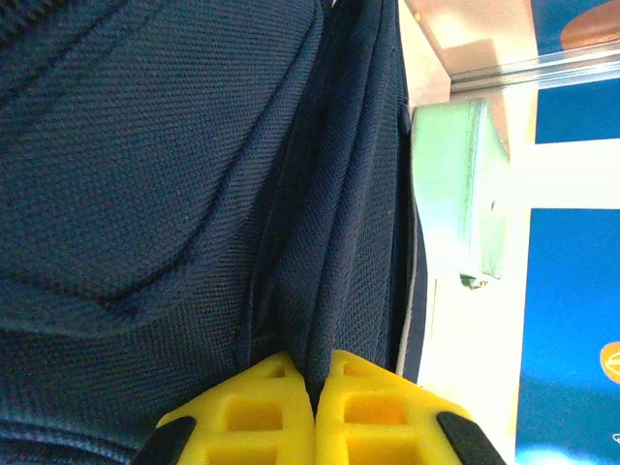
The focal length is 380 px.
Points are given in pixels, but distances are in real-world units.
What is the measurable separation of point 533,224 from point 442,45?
1.105 feet

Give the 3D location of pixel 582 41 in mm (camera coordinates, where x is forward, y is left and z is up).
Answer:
(580, -418, 291)

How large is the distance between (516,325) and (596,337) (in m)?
0.108

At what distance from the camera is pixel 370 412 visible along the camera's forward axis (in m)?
0.072

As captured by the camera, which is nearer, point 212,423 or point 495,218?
point 212,423

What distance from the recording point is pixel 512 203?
2.173 feet

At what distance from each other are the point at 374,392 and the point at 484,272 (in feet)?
1.607

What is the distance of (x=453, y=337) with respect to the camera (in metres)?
0.683

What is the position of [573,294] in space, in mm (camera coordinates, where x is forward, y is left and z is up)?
(598, -417, -101)

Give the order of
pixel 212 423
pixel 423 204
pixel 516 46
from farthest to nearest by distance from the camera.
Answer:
1. pixel 516 46
2. pixel 423 204
3. pixel 212 423

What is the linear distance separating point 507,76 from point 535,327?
0.436 metres

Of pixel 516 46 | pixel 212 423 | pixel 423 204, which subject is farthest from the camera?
pixel 516 46

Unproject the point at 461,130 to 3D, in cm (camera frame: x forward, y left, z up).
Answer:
(47.0, -18.7, 12.4)

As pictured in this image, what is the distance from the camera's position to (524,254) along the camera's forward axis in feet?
2.104

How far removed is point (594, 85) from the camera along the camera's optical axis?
2.026 feet

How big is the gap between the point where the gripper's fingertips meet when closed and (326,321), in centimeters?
2.1

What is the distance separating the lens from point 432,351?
700 millimetres

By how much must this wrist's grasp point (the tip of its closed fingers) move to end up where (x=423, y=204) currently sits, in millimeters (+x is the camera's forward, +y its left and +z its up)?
(384, -140, 67)

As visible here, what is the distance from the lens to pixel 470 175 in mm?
456

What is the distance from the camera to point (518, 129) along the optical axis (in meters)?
0.671

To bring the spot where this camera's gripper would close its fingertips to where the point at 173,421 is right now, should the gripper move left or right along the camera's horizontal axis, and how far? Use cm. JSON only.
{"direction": "left", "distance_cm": 2.4}

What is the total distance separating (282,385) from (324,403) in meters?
0.011

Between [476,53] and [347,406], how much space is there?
28.21 inches

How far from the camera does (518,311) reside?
63.5 centimetres

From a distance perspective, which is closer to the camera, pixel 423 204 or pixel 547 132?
pixel 423 204

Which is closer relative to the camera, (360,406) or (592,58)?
(360,406)

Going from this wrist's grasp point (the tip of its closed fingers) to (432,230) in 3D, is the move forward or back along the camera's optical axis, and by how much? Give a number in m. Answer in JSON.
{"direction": "forward", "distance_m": 0.375}
